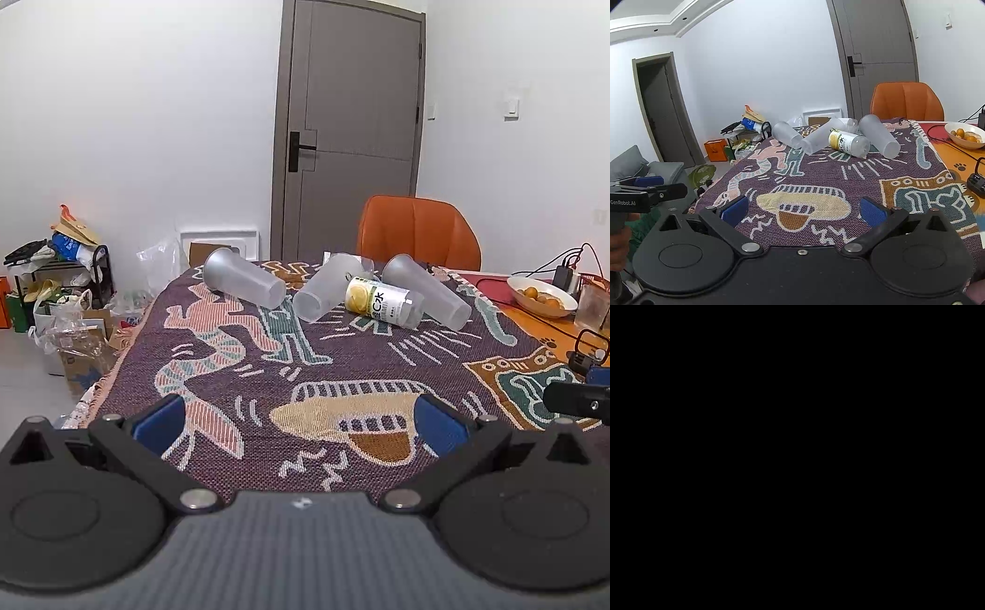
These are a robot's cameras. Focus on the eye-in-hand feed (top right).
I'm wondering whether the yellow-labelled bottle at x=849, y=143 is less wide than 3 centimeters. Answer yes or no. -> no
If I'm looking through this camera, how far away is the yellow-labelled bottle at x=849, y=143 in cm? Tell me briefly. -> The depth is 47.9 centimeters.
